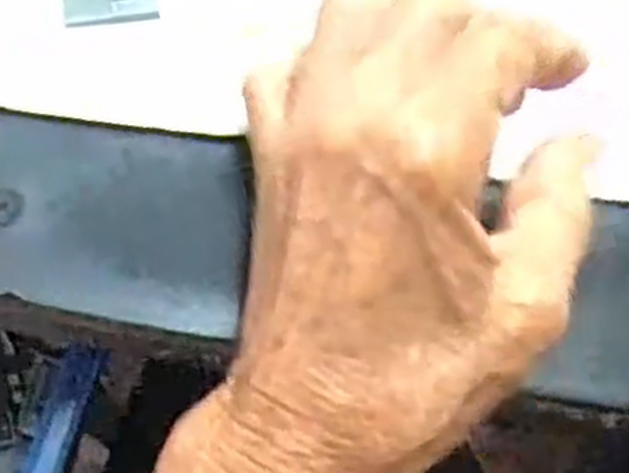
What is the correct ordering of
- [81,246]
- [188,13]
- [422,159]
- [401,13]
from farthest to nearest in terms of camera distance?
[188,13]
[81,246]
[401,13]
[422,159]

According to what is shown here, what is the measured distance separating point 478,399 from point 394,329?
24mm

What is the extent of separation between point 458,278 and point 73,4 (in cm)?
15.0

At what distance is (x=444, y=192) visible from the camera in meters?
0.20

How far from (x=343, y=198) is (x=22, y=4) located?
136 mm

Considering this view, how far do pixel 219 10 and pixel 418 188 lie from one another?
0.12m

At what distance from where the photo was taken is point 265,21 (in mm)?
296

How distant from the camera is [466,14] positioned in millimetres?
228

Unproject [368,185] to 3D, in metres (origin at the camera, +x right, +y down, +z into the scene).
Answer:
(0.010, -0.010, 0.204)

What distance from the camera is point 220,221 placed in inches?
10.59

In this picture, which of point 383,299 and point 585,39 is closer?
point 383,299

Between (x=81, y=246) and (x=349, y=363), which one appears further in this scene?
(x=81, y=246)

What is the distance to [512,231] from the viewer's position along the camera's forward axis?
0.23 meters

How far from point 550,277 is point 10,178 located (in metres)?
0.14

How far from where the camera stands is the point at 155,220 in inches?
10.57

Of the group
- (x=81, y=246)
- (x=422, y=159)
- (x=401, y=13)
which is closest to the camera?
(x=422, y=159)

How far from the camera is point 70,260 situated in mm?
262

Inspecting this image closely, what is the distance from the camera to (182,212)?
0.27m

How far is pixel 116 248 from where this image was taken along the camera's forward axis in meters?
0.27

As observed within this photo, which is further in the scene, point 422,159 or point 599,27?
point 599,27

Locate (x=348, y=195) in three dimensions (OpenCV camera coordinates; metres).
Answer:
(0.007, -0.008, 0.206)

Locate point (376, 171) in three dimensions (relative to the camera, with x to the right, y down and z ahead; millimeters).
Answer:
(12, -12, 203)
